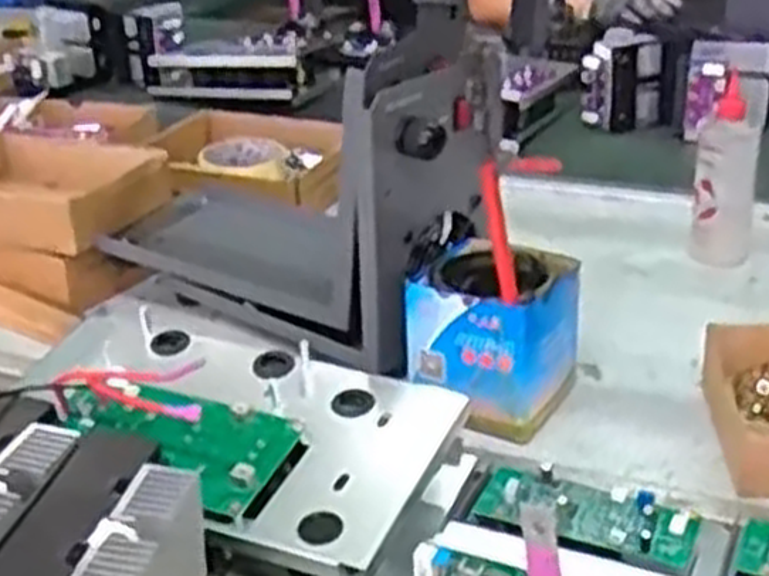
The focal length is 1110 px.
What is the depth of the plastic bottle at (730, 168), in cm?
99.1
